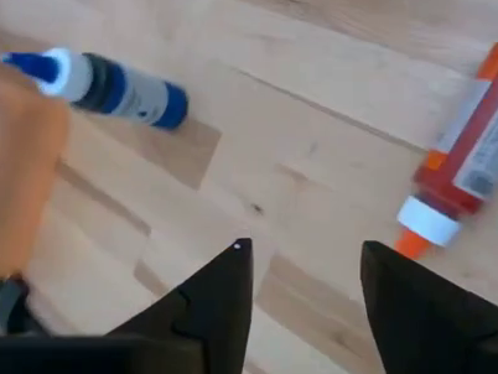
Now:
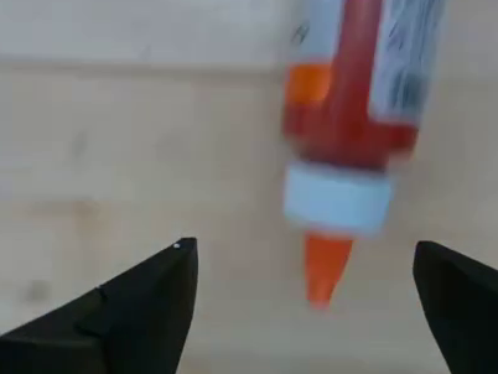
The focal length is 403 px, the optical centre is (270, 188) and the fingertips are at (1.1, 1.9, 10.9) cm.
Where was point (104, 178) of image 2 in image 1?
[317, 169]
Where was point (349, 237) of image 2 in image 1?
[427, 243]
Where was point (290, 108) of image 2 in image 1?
[420, 169]
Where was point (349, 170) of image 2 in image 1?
[436, 207]
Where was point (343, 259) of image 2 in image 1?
[420, 253]
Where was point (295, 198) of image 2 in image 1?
[405, 212]
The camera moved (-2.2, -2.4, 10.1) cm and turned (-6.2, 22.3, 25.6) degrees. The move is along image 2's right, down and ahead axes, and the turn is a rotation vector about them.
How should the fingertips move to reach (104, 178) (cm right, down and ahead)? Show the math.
Same point in image 1: (317, 169)
Lens distortion: small
With the camera's turn undone = (317, 169) rotated by (6.2, -22.3, -25.6) degrees = (138, 141)
Disparity in y = 141 - 178 = -37 px
Pixels from centre = 141 - 188 = -47 px
Depth = (focal length * move down - pixels from centre * move ahead) / disparity = (403 * (-2.4) - (-47) * 10.1) / (-37) = (-967.2 - (-474.7)) / (-37) = -492.5 / (-37) = 13.3 cm
Right of the camera = (x - centre x) * depth / focal length = (104 - 270) * 13.3 / 403 = -5.5 cm
Down from the camera = (y - centre y) * depth / focal length = (178 - 188) * 13.3 / 403 = -0.3 cm
Offset = (right, down, depth) - fingertips = (-5.5, -0.3, 13.3) - (1.1, 1.9, 10.9) = (-6.6, -2.2, 2.4) cm
Between the fingers? no
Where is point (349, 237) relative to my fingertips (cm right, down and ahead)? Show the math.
Same point in image 1: (427, 243)
Lens distortion: small
With the camera's turn undone = (427, 243) rotated by (6.2, -22.3, -25.6) degrees = (266, 163)
Disparity in x = 266 - 349 = -83 px
Pixels from centre = 266 - 270 = -4 px
Depth = (focal length * move right - pixels from centre * move ahead) / disparity = (403 * (-2.2) - (-4) * 10.1) / (-83) = (-886.6 - (-40.4)) / (-83) = -846.2 / (-83) = 10.2 cm
Right of the camera = (x - centre x) * depth / focal length = (349 - 270) * 10.2 / 403 = 2.0 cm
Down from the camera = (y - centre y) * depth / focal length = (237 - 188) * 10.2 / 403 = 1.2 cm
Offset = (right, down, depth) - fingertips = (2.0, 1.2, 10.2) - (1.1, 1.9, 10.9) = (0.9, -0.7, -0.7) cm
Between the fingers? yes
